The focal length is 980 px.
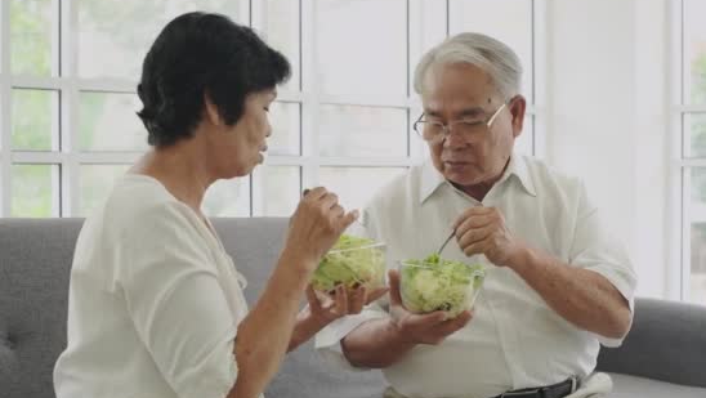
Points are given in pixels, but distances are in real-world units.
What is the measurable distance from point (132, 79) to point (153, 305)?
1861mm

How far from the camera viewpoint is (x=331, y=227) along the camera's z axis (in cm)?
162

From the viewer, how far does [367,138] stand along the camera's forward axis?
394 cm

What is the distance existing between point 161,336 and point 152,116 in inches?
15.8

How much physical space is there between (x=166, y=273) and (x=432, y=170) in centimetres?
98

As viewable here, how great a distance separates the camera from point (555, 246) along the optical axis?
7.53 ft

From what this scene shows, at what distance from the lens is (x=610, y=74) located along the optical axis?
432cm

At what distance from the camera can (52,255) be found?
2426 millimetres

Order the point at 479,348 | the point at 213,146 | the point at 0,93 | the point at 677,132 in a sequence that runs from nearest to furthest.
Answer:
the point at 213,146
the point at 479,348
the point at 0,93
the point at 677,132

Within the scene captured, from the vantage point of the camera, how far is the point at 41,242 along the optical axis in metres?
2.42

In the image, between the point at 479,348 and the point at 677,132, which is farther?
the point at 677,132

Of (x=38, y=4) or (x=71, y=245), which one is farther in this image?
(x=38, y=4)

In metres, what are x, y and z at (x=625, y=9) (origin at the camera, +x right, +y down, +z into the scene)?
(1.18, -0.82, 4.23)

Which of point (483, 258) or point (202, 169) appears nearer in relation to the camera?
point (202, 169)

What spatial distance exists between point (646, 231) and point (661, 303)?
110cm

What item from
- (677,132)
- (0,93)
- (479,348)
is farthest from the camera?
(677,132)

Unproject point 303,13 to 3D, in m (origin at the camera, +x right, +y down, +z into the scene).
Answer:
(-0.19, -0.70, 3.68)

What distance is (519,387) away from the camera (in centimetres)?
214

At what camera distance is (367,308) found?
2236 millimetres

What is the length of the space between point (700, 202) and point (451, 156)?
2.54m

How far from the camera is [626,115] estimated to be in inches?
167

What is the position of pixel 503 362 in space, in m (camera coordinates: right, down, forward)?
(0.33, 0.36, 2.15)

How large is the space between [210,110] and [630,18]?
9.84ft
